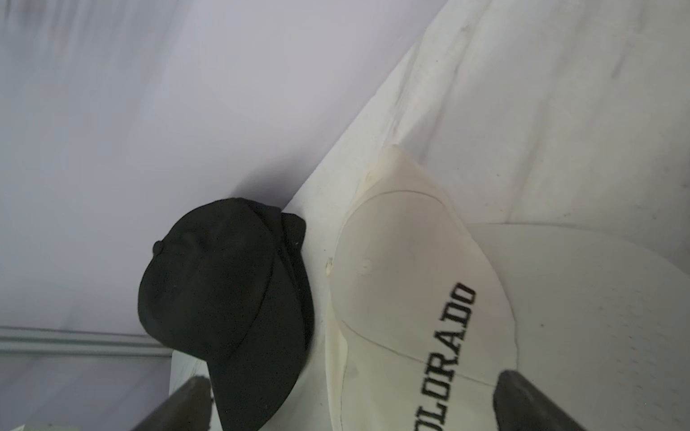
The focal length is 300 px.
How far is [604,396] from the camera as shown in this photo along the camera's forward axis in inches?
5.64

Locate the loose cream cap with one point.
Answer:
(415, 319)

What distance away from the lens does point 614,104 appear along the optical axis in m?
0.17

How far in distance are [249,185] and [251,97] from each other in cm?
12.3

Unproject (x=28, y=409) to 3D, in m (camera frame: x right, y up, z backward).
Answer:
(-0.501, -0.287, -0.485)

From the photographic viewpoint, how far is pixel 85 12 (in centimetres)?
26.8

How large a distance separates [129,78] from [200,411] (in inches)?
13.19

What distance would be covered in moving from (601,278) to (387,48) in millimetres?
302

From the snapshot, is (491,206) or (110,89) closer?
(491,206)

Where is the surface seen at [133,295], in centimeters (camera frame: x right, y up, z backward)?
(-36.8, -13.1, -53.3)

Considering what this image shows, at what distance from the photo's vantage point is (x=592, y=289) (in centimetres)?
15.6

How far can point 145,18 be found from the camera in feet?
0.92

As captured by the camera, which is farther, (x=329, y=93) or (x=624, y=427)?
(x=329, y=93)

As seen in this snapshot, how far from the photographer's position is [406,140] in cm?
29.5

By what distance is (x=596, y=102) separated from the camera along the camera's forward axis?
0.18 metres

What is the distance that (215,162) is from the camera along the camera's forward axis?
397 millimetres

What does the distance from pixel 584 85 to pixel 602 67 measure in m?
0.01

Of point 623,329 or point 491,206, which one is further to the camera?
point 491,206
